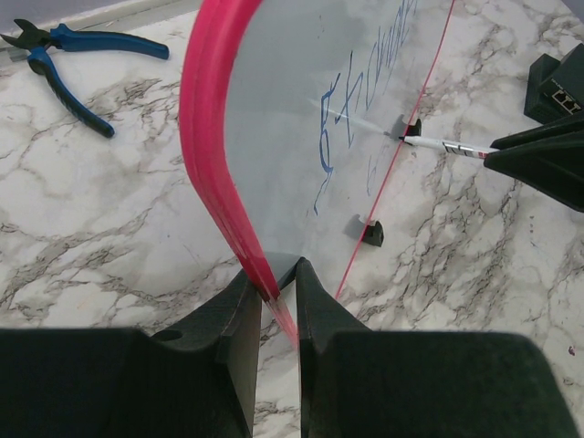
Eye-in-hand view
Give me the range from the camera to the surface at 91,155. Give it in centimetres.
around 33.7 cm
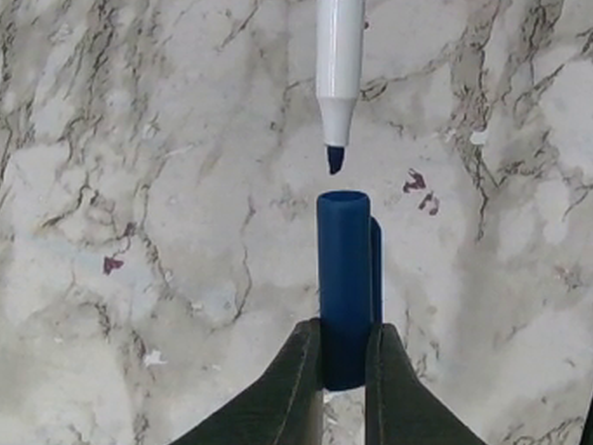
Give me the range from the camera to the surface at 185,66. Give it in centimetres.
around 32.1 cm
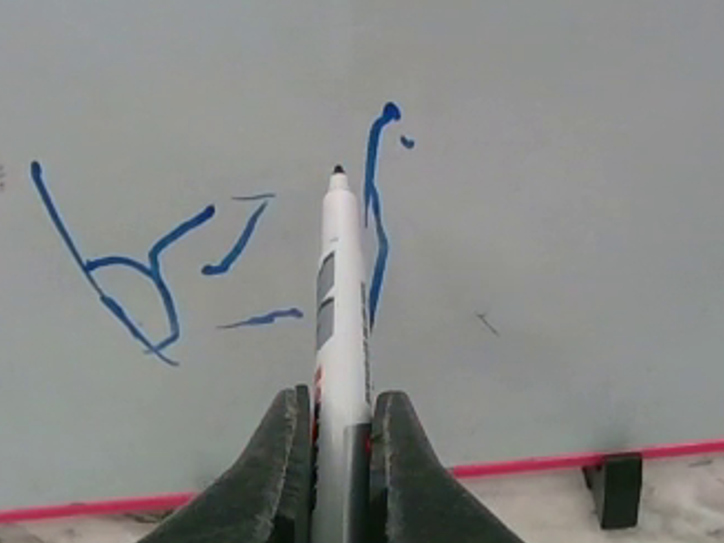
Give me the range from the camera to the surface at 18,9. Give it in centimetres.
around 20.5 cm
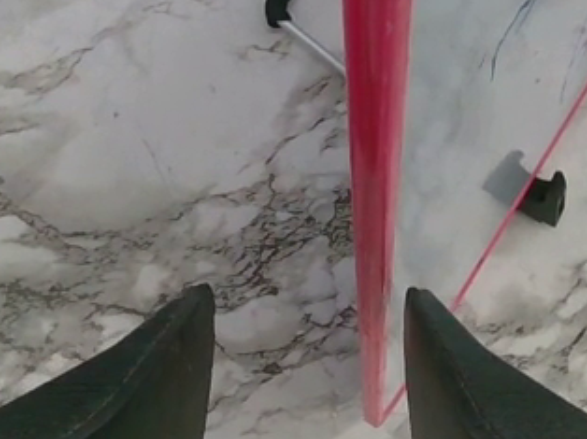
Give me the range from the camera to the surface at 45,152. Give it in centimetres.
around 31.0 cm
